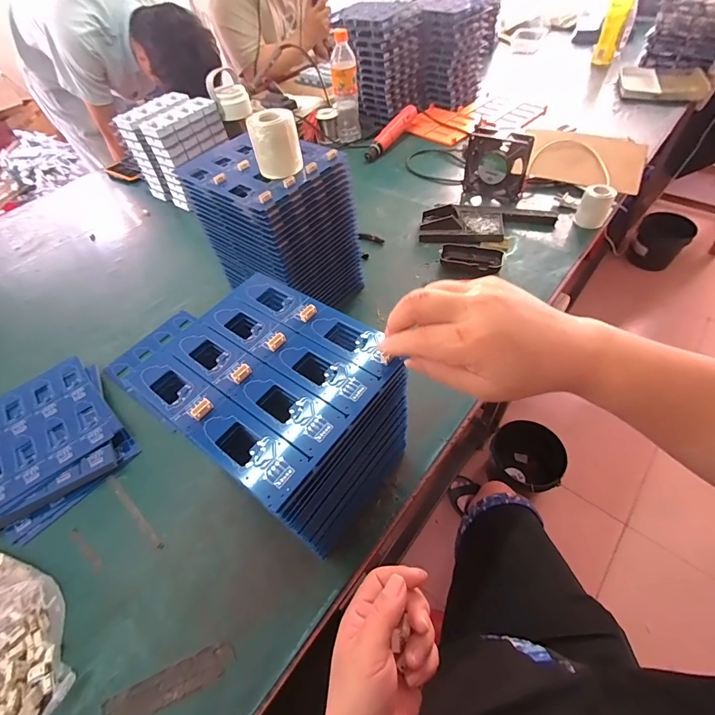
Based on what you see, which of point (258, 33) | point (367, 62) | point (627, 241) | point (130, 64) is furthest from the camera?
point (627, 241)

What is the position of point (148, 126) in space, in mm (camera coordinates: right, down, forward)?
(-422, -467, 773)

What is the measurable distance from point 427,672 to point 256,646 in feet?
0.588

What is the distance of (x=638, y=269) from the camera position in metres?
1.673

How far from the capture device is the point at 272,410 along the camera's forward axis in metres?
0.293

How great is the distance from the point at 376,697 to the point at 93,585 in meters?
0.354

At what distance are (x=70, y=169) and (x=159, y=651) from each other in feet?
8.921

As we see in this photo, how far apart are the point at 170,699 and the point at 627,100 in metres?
1.570

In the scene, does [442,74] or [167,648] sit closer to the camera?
[167,648]

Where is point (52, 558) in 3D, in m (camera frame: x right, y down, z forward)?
(-0.358, 0.235, 0.448)

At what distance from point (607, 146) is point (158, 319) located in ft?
3.171

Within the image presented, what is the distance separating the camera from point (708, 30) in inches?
42.51

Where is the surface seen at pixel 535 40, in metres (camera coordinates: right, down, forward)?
(0.644, -1.147, 1.381)

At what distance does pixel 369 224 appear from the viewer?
32.02 inches

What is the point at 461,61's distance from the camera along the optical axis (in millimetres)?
1047

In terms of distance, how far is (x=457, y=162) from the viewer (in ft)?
3.065

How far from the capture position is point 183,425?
0.292 meters

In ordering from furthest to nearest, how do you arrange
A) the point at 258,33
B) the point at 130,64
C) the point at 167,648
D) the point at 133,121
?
the point at 258,33 → the point at 130,64 → the point at 133,121 → the point at 167,648

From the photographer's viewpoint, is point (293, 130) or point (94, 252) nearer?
point (293, 130)

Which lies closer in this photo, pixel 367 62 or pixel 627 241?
pixel 367 62

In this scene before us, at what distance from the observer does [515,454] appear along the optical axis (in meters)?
1.237

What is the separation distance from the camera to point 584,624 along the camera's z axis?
1.697ft

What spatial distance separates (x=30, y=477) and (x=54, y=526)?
0.237 ft
